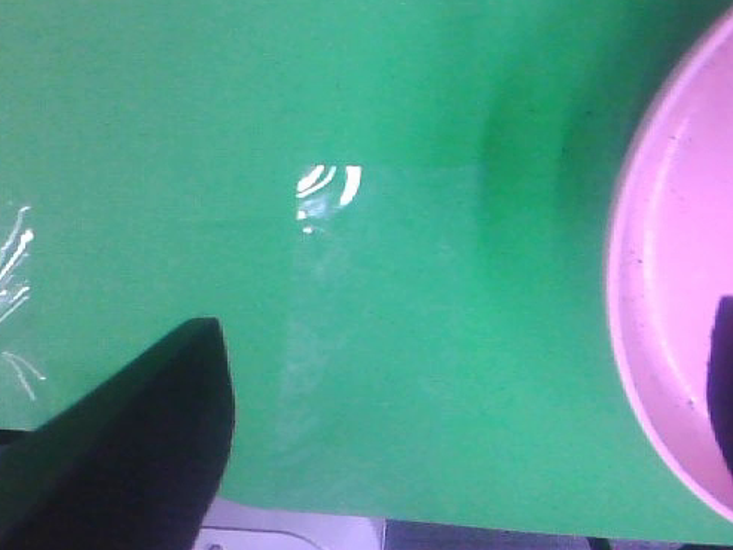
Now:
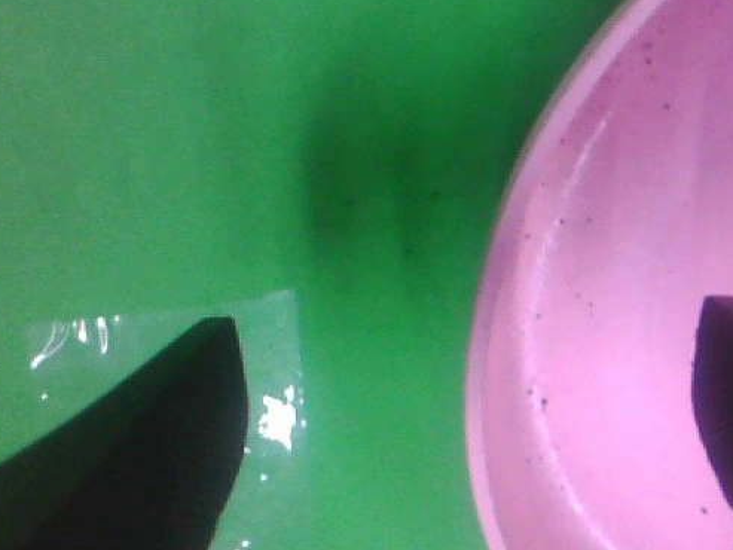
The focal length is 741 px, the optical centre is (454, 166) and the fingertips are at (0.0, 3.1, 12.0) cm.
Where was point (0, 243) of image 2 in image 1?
[305, 105]
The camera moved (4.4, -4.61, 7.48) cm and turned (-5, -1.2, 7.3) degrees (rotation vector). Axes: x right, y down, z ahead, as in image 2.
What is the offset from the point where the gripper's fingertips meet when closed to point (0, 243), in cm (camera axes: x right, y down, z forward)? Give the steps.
Match in image 1: (305, 105)
Lens distortion: small
Corrected for the turn = (305, 105) rotated by (5, 1.2, -7.3) degrees = (309, 58)
Shift in x = 309 - 0 = 309 px
Pixels from centre = 309 - 454 = -145 px
Depth = (focal length · move right - pixels from centre · move ahead) / shift = (741 · 4.4 - (-145) · 7.48) / 309 = (3260.4 - (-1084.6)) / 309 = 4345 / 309 = 14.1 cm
Right of the camera = (x - centre x) · depth / focal length = (0 - 454) · 14.1 / 741 = -8.6 cm
Down from the camera = (y - centre y) · depth / focal length = (243 - 166) · 14.1 / 741 = 1.5 cm
From the fingertips = (right, down, depth) - fingertips = (-8.6, 1.5, 14.1) - (0.0, 3.1, 12.0) = (-8.6, -1.6, 2.1) cm
If I closed now, would that point be between the fingertips? no
